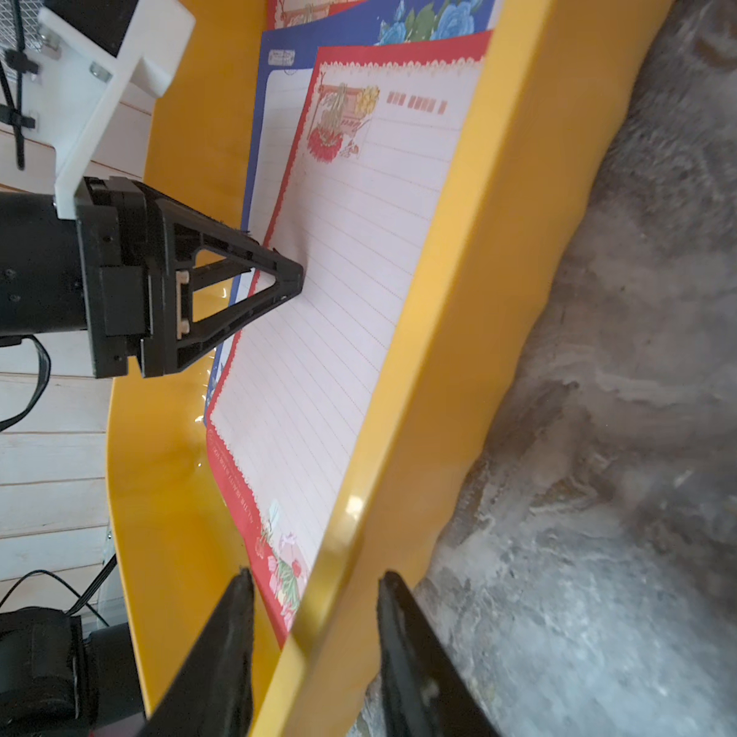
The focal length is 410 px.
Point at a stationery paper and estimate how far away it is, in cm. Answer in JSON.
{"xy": [388, 101], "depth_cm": 16.5}
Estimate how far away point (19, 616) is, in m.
0.283
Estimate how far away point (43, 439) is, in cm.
53.9
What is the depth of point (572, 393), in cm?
11.6
